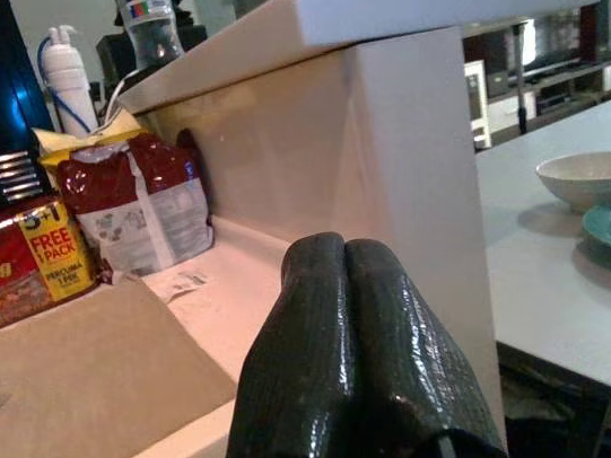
For the spot at pixel x=15, y=350 and the spot at pixel x=120, y=67, which is farther from the camera?
Answer: spot at pixel x=120, y=67
Between the red noodle pack at x=3, y=270 and the dark red bag at x=143, y=208, how far is it (meters)?
Answer: 0.166
Using depth, how far is the spot at pixel x=311, y=5 from the spot at pixel x=15, y=350 (meters)?
Answer: 0.435
Depth reading at the dark red bag at x=143, y=208 (meters)?
Answer: 0.565
Distance, the spot at pixel x=200, y=438 to the spot at pixel x=149, y=341 (meters)?
Answer: 0.154
Is it the case that the spot at pixel x=168, y=411 is closer to the camera than the red noodle pack at x=3, y=270? (yes/no)
Answer: yes
Of the spot at pixel x=119, y=352 and the spot at pixel x=200, y=438, which has the smaller depth?
Answer: spot at pixel x=200, y=438
I'd like to know which is nearer the camera: the spot at pixel x=311, y=5 or the spot at pixel x=149, y=341.
Answer: spot at pixel x=311, y=5
